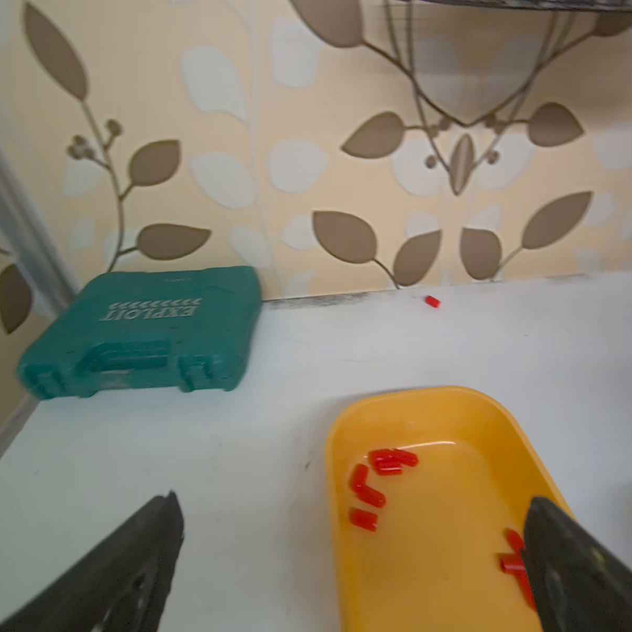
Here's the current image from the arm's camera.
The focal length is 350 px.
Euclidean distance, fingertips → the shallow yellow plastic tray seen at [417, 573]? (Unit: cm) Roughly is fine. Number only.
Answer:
23
